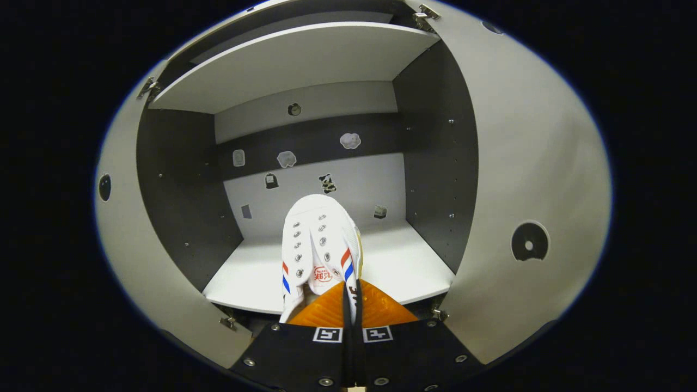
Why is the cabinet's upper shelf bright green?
It isn't green; it's white.

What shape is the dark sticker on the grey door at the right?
Roughly round

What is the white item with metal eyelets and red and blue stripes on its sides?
Shoe

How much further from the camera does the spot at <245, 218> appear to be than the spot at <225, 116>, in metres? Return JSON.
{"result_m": 0.116}

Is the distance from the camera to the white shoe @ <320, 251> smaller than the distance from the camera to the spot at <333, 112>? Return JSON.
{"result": true}

